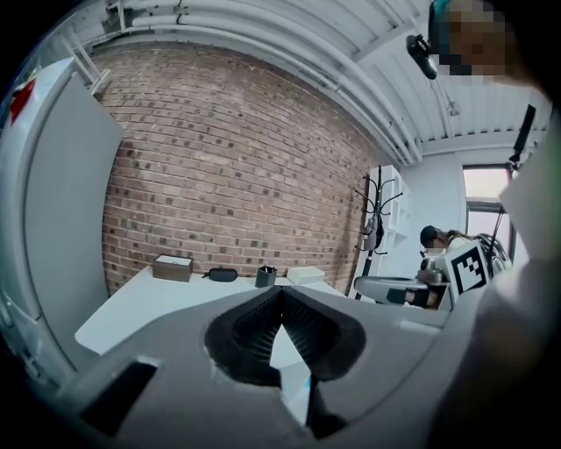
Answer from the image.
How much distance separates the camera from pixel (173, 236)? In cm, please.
Depth: 63.8 cm.
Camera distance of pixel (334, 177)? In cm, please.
I'd estimate 112.2 cm.
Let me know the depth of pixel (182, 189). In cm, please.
Its depth is about 64.1 cm.
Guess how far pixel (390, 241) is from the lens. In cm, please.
It's 118.1 cm away.
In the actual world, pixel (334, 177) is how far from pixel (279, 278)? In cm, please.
approx 97.8 cm
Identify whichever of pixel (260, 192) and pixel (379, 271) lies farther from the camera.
The more distant is pixel (379, 271).
